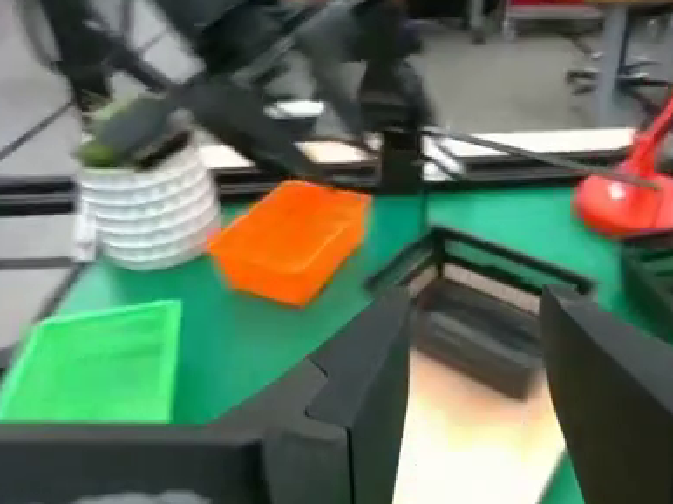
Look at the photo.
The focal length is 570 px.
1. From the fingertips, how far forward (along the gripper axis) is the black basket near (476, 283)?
Estimated 352 mm.
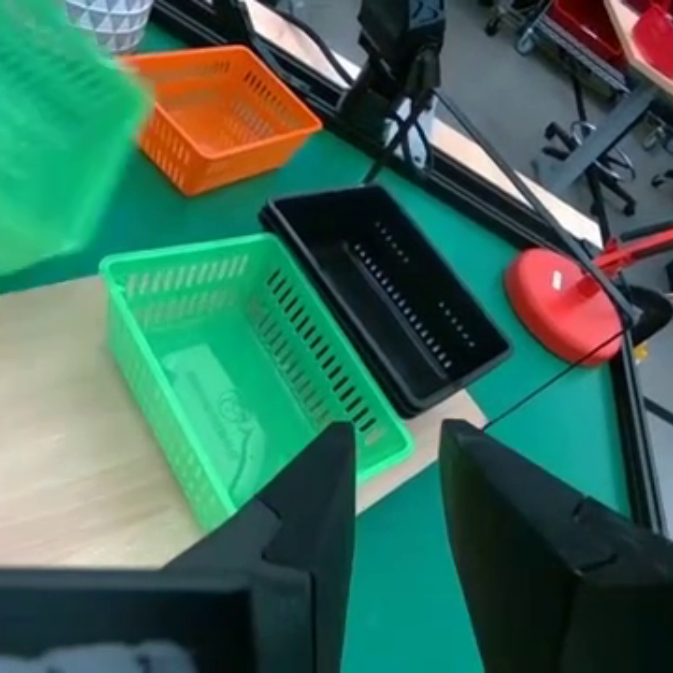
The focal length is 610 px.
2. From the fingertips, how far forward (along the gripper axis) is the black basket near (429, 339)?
Estimated 307 mm.
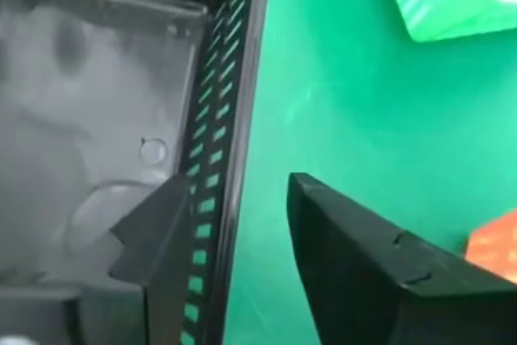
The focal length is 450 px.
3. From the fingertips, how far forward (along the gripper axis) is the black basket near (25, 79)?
Estimated 62 mm.
